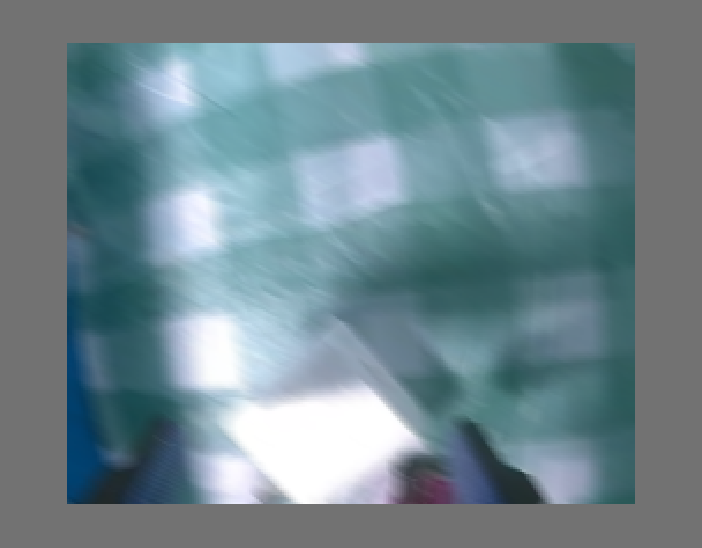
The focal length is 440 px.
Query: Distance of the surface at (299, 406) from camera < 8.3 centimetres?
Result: no
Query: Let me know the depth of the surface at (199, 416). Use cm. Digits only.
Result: 17.0
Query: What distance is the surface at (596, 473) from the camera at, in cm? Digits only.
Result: 14.2
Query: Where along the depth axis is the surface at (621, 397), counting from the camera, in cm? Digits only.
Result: 13.9
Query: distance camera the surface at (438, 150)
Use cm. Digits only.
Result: 14.7
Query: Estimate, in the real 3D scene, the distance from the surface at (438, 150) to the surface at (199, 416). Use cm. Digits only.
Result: 14.1
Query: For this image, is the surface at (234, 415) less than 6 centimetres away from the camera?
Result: no
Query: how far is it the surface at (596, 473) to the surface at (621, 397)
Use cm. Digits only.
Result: 3.2
